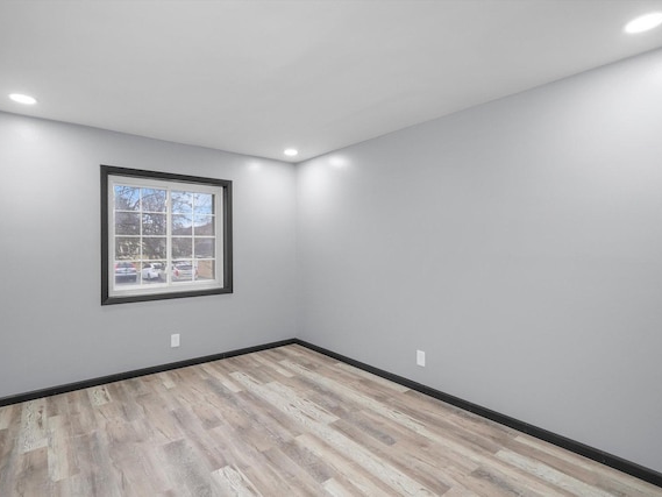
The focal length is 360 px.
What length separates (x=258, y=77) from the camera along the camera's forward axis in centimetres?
235

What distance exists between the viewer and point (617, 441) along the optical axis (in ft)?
7.18

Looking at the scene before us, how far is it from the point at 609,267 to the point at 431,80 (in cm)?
161

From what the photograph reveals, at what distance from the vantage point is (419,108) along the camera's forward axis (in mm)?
2919

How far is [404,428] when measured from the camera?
8.58ft

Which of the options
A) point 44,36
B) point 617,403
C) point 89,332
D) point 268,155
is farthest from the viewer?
point 268,155

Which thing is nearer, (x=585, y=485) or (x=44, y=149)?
(x=585, y=485)

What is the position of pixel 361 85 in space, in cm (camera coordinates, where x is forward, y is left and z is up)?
(250, -21, 113)

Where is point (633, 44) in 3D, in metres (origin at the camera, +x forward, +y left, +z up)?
(2.01, -1.65, 1.11)

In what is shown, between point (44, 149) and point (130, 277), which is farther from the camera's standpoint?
point (130, 277)

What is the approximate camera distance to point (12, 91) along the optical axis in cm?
250

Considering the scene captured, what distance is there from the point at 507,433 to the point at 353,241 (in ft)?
7.24

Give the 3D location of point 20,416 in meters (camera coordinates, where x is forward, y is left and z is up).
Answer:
(2.73, 2.40, -1.29)

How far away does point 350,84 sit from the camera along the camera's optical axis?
2.48m

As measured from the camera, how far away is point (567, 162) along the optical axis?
238 centimetres

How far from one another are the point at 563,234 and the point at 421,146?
1.38 metres

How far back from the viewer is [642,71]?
2111 mm

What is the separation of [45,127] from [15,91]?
61 centimetres

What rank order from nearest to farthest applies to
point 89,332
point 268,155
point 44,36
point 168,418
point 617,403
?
point 44,36 → point 617,403 → point 168,418 → point 89,332 → point 268,155

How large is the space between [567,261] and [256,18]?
2343 mm

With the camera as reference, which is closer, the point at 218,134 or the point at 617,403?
the point at 617,403

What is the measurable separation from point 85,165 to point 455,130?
3.29 meters

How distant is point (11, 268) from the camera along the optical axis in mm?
2903
